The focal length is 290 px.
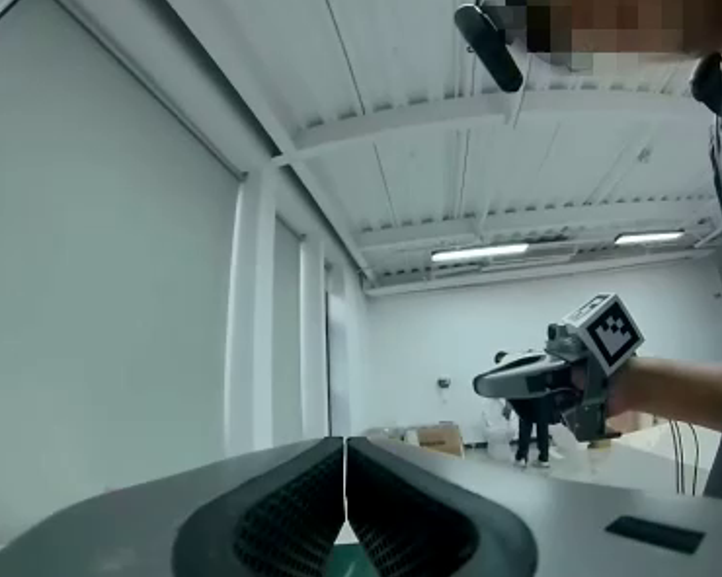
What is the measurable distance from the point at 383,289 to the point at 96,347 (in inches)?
151.27

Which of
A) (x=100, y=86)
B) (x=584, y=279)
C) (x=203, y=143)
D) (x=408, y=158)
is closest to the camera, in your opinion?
(x=100, y=86)

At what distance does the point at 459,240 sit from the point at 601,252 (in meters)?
2.531

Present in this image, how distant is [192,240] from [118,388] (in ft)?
2.558

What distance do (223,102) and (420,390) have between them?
4.131 meters

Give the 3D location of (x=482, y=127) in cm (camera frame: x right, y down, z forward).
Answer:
(91.4, -118.8, 196.5)

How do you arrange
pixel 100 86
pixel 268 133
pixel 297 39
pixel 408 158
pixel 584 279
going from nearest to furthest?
pixel 100 86, pixel 297 39, pixel 268 133, pixel 408 158, pixel 584 279

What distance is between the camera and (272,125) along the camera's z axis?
1586 mm

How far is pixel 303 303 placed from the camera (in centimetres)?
258.1

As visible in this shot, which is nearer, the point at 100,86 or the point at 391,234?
the point at 100,86

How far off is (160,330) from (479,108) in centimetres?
213.9

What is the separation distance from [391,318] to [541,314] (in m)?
2.282

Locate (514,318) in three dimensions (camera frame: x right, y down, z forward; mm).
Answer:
(2291, 445, 4163)

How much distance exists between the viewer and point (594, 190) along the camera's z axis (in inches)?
106.00

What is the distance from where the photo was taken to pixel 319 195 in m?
2.362

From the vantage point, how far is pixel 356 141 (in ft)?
5.903

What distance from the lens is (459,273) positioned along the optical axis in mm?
4287

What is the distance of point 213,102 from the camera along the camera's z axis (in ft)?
4.104

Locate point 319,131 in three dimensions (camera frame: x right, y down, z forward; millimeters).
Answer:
(-272, -1067, 1843)

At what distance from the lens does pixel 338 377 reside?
3.101 meters

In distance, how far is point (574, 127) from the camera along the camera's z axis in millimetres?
1894

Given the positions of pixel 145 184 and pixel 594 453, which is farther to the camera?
pixel 594 453

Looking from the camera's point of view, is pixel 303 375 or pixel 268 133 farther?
pixel 303 375
